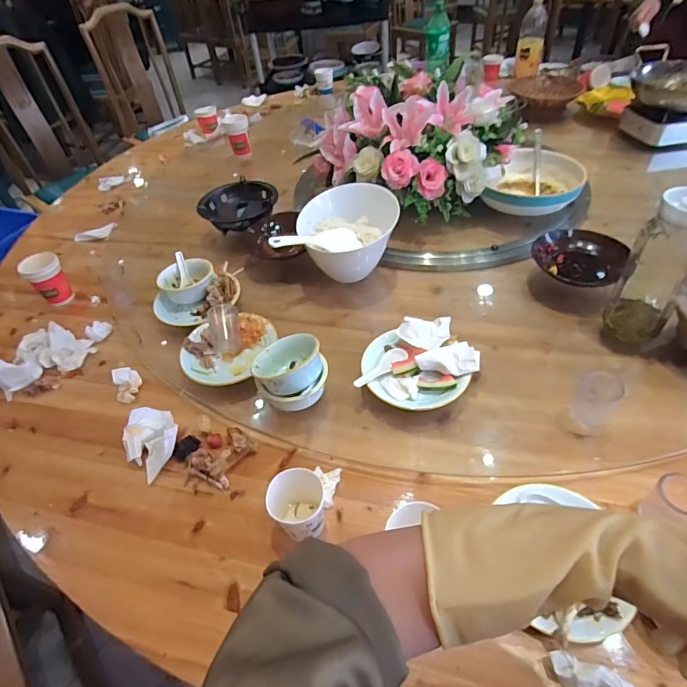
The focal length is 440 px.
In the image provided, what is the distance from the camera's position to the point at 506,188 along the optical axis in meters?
1.139

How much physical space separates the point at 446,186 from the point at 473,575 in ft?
2.962

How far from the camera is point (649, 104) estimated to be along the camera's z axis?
122.9 centimetres

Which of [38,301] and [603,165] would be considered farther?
[603,165]

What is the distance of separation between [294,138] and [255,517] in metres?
1.282

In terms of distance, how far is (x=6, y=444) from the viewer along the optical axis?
28.75 inches

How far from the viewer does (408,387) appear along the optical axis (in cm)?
67.8

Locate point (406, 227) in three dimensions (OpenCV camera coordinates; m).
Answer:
(0.151, -0.278, 1.060)

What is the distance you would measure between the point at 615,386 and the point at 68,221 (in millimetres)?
1374

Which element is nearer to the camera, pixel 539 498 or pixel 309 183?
pixel 539 498

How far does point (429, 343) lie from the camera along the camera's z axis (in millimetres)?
717

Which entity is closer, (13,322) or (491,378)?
(491,378)

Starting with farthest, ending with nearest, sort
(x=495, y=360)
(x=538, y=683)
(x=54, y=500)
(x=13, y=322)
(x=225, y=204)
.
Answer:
(x=225, y=204)
(x=13, y=322)
(x=495, y=360)
(x=54, y=500)
(x=538, y=683)

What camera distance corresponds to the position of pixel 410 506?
49.5 cm

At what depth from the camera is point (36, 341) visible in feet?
2.817

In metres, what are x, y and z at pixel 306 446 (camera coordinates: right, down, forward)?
(-0.057, 0.158, 0.677)

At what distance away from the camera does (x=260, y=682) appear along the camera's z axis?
0.654 feet

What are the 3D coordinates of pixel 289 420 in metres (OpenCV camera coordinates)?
(-0.087, 0.124, 0.713)

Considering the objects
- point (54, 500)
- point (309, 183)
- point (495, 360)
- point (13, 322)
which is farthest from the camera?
point (309, 183)

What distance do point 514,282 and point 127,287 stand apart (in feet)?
2.659

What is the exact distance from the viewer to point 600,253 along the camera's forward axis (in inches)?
33.41

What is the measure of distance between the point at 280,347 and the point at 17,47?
2.244 meters

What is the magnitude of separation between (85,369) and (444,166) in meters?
0.850
